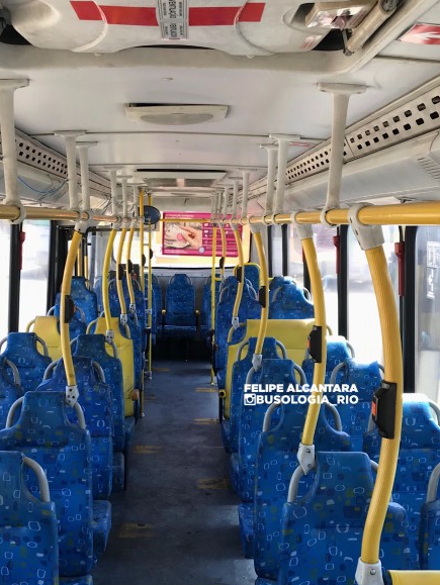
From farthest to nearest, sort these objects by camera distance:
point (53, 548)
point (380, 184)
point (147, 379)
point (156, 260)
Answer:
point (156, 260) > point (147, 379) > point (380, 184) > point (53, 548)

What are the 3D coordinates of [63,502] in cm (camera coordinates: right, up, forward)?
(-90, -121, 352)

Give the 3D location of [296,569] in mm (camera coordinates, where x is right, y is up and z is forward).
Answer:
(314, -1129, 2529)

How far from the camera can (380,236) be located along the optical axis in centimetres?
195

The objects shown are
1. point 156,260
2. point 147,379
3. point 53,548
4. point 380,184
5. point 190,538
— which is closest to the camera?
point 53,548

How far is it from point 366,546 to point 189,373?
1000cm

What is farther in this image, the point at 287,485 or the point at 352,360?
the point at 352,360

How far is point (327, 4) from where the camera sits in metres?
2.17

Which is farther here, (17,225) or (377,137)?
(17,225)

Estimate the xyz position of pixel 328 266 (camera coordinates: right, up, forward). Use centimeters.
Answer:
(141, 34, 837)

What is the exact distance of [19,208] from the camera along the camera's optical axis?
244 centimetres

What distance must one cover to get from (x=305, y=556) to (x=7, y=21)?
2.41 metres

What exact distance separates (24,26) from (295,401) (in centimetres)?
311

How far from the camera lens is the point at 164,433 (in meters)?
7.91

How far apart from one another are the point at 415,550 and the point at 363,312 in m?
4.60

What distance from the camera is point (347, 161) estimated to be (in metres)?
4.48

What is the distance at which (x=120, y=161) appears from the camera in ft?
21.5

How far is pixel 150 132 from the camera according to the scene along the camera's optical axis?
15.3 feet

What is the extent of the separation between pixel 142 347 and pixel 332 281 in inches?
107

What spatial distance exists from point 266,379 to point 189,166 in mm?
3172

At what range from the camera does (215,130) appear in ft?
15.1

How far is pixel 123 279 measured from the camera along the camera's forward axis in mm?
10491

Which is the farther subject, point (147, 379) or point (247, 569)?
point (147, 379)
